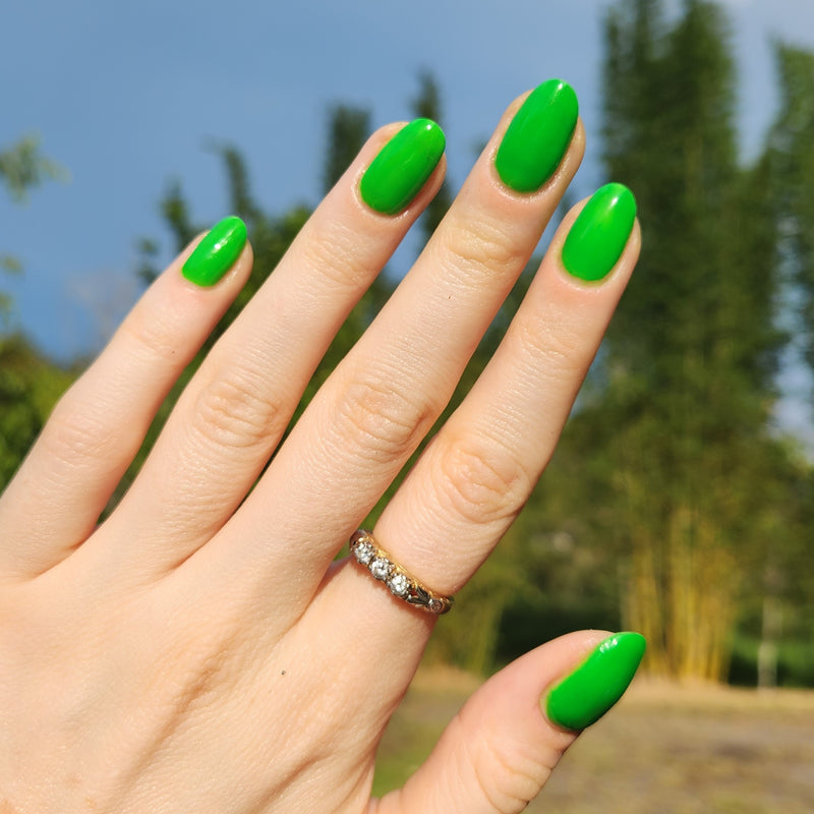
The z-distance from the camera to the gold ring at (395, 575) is 7.5 in.
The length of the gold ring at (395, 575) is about 0.7 in.
